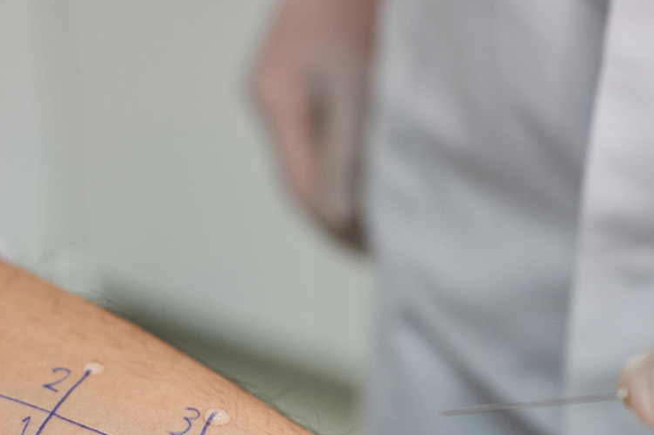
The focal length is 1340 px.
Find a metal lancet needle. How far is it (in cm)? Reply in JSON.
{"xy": [538, 404], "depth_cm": 33.3}
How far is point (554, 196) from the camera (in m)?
0.343
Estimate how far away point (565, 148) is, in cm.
33.1
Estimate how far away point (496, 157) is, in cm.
35.0
